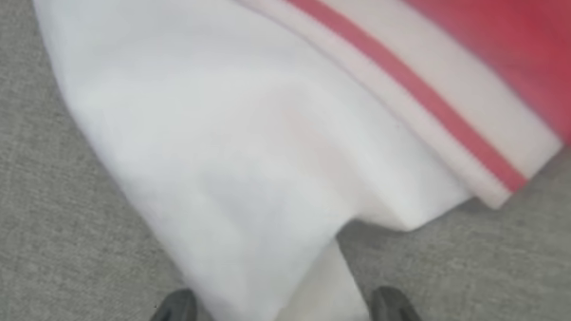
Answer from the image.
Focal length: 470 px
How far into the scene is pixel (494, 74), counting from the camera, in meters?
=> 0.108
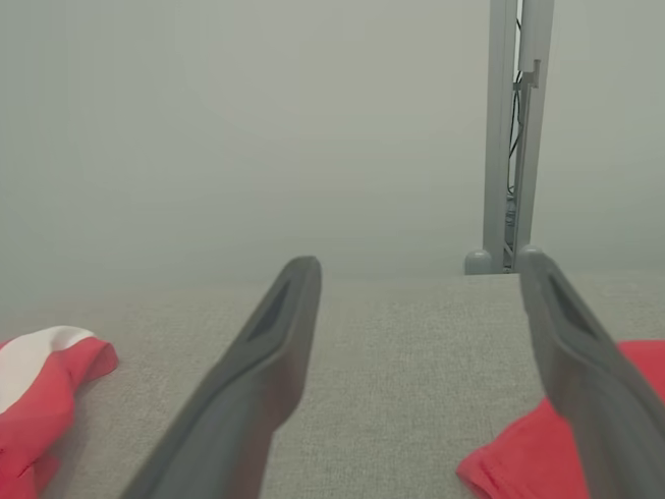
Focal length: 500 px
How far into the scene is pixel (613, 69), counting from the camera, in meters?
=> 0.555
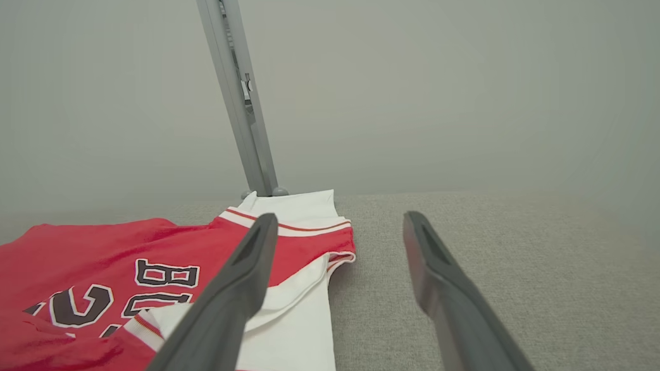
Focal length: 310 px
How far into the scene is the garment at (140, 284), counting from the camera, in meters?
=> 0.273
